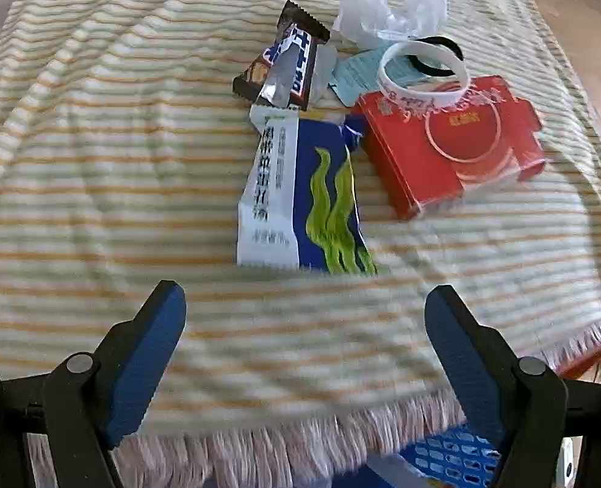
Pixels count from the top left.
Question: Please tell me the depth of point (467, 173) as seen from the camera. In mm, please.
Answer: 202 mm

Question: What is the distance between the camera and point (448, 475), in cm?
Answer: 32.8 cm

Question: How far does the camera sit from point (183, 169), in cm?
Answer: 18.7 cm

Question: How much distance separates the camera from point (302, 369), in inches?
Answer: 6.9 in

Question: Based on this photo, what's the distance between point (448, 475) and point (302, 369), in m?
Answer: 0.293 m

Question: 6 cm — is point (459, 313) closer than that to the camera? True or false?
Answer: false

